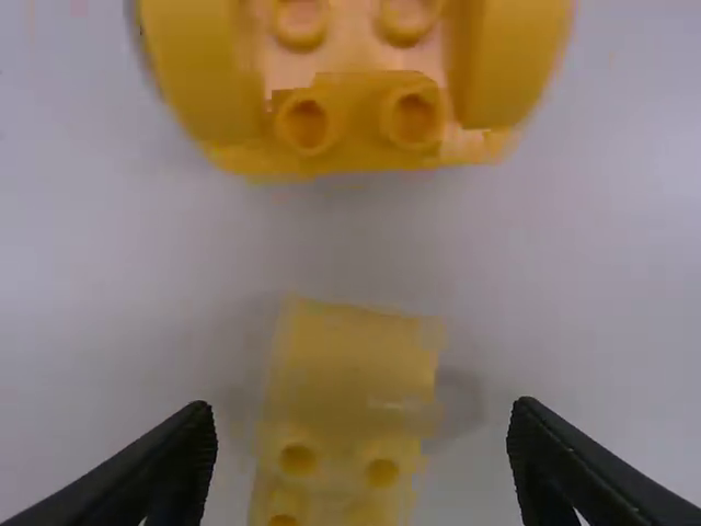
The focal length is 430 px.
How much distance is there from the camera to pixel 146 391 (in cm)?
10.4

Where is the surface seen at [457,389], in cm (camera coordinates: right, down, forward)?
(2.4, 3.1, 10.7)

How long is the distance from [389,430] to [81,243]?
7.9 cm

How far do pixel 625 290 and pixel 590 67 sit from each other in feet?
0.168

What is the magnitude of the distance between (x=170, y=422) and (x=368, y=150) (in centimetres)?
6.0

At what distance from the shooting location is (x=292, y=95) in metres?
0.063

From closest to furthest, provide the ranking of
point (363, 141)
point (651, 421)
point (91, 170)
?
point (363, 141)
point (91, 170)
point (651, 421)

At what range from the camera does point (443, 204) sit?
0.307 ft

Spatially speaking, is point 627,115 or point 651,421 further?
point 651,421

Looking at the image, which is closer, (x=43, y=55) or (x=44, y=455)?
(x=43, y=55)

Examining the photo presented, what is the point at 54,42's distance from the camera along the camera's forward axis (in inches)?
3.24

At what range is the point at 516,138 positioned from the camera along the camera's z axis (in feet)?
0.296

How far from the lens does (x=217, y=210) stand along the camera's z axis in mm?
92

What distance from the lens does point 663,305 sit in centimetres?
10.2

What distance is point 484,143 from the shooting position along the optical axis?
0.069 m

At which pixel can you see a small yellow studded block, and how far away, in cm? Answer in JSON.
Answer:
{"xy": [352, 366], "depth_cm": 9.1}

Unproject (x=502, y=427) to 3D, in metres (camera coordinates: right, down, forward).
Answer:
(0.037, 0.042, 0.111)

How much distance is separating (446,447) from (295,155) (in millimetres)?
85
